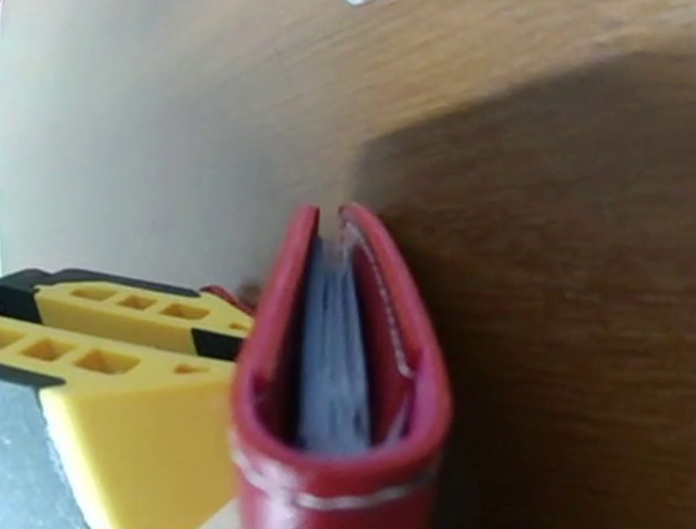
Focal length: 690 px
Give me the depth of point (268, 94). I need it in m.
0.150 m
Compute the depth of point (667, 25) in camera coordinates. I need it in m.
0.072 m
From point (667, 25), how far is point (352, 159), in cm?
6.7 cm
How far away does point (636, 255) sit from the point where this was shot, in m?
0.080 m
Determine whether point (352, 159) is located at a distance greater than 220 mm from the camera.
Nope
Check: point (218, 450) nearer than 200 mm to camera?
Yep
